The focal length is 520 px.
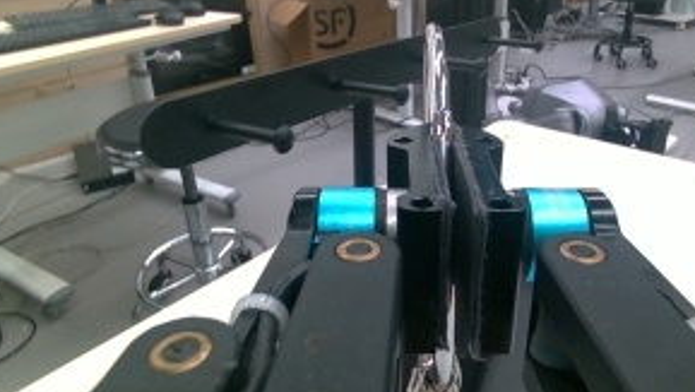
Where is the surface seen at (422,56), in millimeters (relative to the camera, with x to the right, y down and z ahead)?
(41, -75, 276)

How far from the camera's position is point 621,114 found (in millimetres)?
1914

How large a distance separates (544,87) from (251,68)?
155.6 centimetres

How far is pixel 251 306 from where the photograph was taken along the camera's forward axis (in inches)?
2.78

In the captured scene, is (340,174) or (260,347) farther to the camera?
(340,174)

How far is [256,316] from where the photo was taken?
0.069 m

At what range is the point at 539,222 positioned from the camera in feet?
0.268

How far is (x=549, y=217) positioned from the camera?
8.2cm

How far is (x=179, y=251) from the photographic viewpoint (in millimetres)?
1522

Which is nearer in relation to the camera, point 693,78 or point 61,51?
point 61,51

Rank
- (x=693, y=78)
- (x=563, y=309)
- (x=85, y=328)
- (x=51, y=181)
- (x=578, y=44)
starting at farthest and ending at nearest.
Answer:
(x=578, y=44) → (x=693, y=78) → (x=51, y=181) → (x=85, y=328) → (x=563, y=309)

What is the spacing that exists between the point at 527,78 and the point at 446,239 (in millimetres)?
2917

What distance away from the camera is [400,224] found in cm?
8.2

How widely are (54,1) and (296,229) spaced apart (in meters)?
2.310

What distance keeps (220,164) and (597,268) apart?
2140 mm

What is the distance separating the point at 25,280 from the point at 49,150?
0.990 m

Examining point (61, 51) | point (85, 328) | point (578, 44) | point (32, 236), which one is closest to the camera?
point (61, 51)

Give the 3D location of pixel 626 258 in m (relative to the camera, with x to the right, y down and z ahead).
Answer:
(0.038, 0.009, 0.069)

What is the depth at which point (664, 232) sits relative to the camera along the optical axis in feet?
1.416

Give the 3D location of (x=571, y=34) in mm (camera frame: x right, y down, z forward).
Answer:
(1639, -1179, 3625)

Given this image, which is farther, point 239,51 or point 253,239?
point 239,51

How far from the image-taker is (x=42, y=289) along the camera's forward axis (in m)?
1.396
